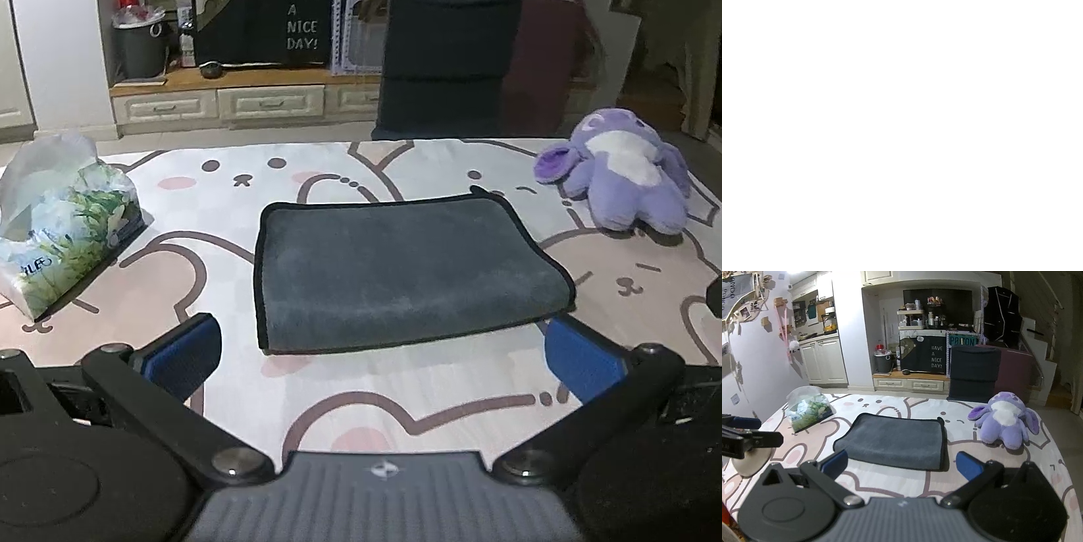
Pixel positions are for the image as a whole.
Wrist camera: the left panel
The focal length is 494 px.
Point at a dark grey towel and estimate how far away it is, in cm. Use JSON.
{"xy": [404, 269], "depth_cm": 47.9}
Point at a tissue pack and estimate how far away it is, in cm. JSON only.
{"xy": [54, 237], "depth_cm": 38.4}
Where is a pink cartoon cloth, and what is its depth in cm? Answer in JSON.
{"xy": [384, 389], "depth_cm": 38.0}
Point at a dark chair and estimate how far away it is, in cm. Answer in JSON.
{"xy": [450, 66], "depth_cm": 128.7}
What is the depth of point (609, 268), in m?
0.52
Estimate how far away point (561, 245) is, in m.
0.55
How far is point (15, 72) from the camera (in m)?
1.75
